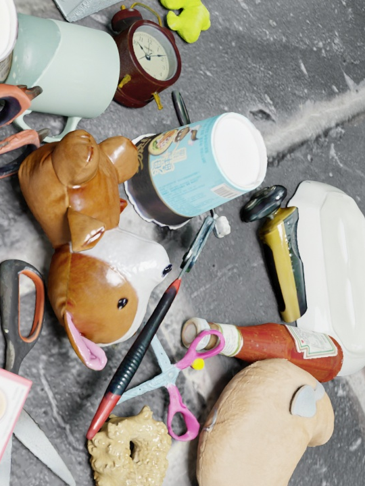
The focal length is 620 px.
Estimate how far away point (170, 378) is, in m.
0.610
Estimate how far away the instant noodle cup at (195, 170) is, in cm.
64.1
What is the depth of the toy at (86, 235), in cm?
55.1
